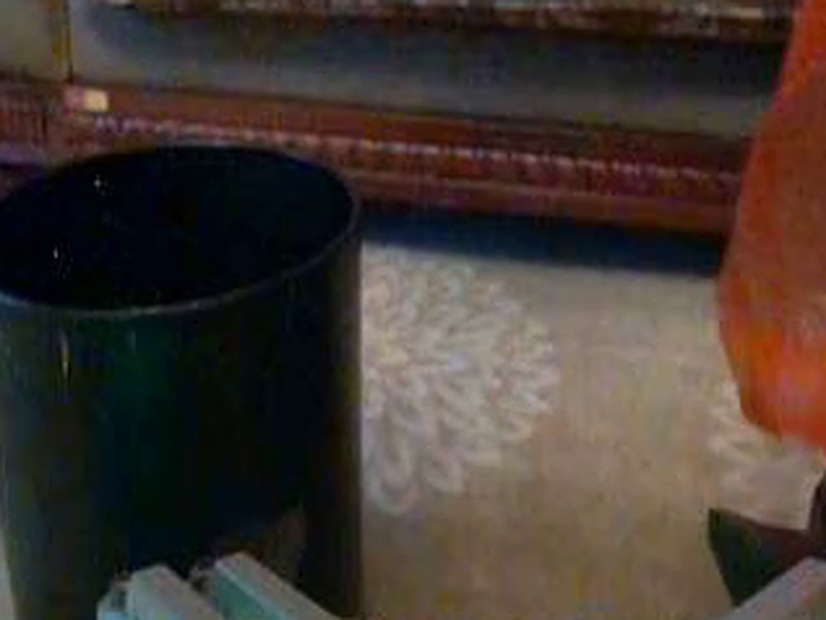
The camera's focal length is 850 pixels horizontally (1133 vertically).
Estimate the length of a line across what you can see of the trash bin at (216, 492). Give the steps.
Real span ≈ 19.2 cm
Opposite edges: (2, 522), (358, 473)
Span in the image = √((358 − 2)² + (522 − 473)²) = 359 px
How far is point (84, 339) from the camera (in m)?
0.391
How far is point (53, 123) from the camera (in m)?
1.063
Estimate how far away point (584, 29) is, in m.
0.930
